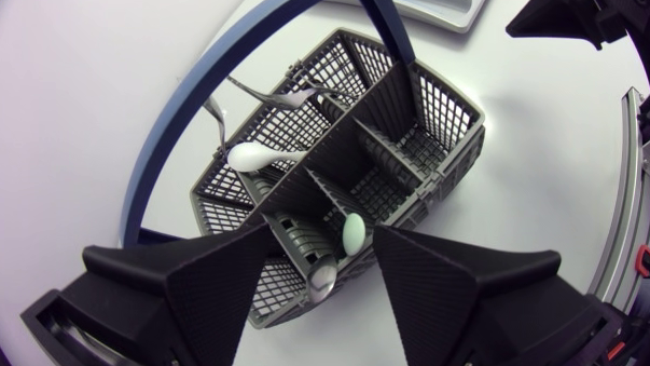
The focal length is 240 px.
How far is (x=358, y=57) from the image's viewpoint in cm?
20.9

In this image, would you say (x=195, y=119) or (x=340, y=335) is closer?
(x=340, y=335)

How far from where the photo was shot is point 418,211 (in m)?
0.153

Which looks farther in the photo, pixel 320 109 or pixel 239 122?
pixel 239 122

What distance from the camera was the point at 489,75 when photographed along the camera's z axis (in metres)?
0.230

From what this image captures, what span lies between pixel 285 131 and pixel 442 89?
6.08 inches

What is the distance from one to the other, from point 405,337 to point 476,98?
0.267 metres

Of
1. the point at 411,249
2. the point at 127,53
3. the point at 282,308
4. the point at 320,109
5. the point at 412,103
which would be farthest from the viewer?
the point at 127,53

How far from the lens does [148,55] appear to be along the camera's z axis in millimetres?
428

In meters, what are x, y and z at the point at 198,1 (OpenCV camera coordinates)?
(-0.335, -0.474, 0.449)

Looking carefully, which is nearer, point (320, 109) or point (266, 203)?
point (266, 203)

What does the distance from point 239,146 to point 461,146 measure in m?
0.178

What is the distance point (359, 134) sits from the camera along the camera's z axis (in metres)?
0.184

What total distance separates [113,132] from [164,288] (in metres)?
0.665

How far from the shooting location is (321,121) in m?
0.263

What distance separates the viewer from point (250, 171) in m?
0.209

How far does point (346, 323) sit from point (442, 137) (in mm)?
223

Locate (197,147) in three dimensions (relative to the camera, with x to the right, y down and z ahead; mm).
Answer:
(-248, -67, 427)

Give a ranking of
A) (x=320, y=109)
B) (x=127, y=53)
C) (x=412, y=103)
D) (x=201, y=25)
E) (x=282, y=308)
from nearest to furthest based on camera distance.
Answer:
(x=282, y=308), (x=412, y=103), (x=320, y=109), (x=127, y=53), (x=201, y=25)

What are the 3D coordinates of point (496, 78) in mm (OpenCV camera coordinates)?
(212, -124, 225)

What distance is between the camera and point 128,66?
0.400 meters

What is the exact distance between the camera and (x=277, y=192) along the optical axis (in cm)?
18.0
